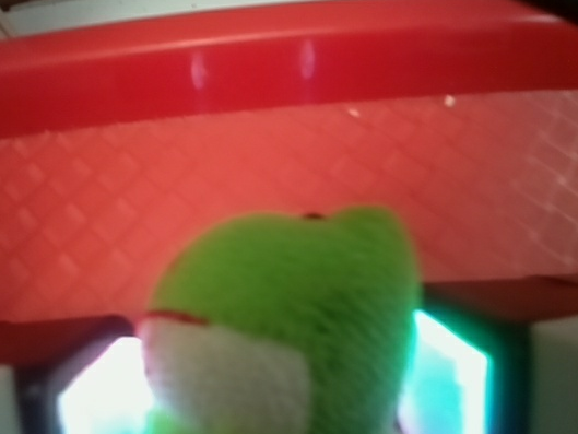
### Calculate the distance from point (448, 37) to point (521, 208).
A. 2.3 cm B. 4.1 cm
B

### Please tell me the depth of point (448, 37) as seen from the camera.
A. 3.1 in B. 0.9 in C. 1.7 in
A

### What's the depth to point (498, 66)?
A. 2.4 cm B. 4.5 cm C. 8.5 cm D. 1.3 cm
C

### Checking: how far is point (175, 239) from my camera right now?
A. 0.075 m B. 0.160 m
A

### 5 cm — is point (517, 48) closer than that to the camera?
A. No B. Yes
A

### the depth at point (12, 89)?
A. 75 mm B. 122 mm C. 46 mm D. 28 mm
A

